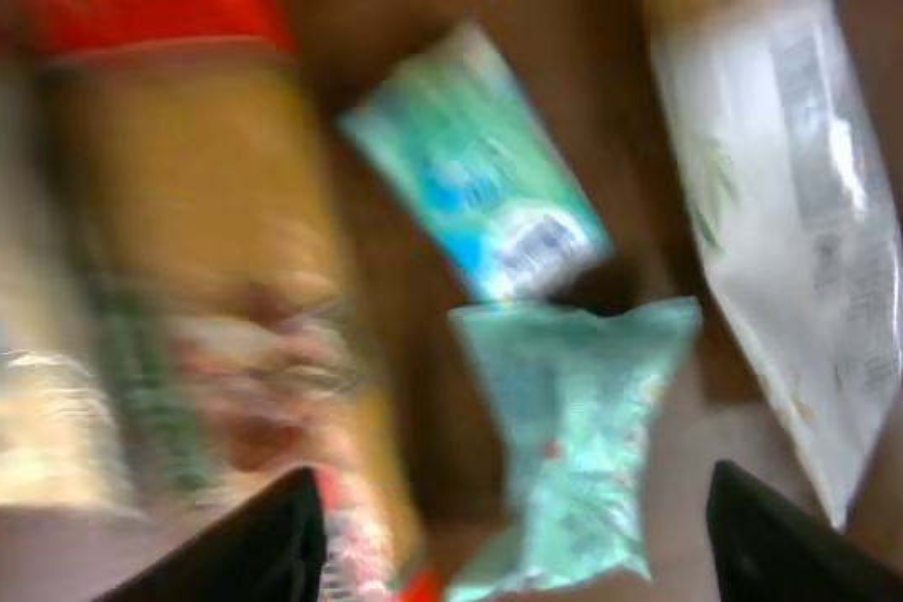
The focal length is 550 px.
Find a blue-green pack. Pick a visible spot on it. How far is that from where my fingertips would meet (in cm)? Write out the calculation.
Where the fingertips would meet: at (514, 495), depth ≈ 9.5 cm
Blue-green pack: at (475, 168), depth ≈ 16.7 cm
Forward = object depth − fingertip depth = 16.7 − 9.5 = 7.2 cm
Right of the fingertips ≈ -1.3 cm
Down from the fingertips ≈ -7.5 cm
Total distance = √(forward² + right² + down²) = √(7.2² + (-1.3)² + (-7.5)²) = 10.5 cm
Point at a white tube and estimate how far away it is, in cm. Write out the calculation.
Position in the image: (803, 234)
Edge pixels: (706, 275), (900, 229)
Size in the image = √((900 − 706)² + (275 − 229)²) = 199 px
True size ≈ 6.6 cm
Depth = focal length × true size / size in the image = 550 × 6.6 / 199 = 18.2 cm
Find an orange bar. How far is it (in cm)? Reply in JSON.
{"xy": [201, 286], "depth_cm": 15.8}
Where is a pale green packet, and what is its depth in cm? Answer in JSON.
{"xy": [566, 437], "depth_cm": 18.2}
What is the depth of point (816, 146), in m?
0.166
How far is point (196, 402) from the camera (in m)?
0.165
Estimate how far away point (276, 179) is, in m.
0.162
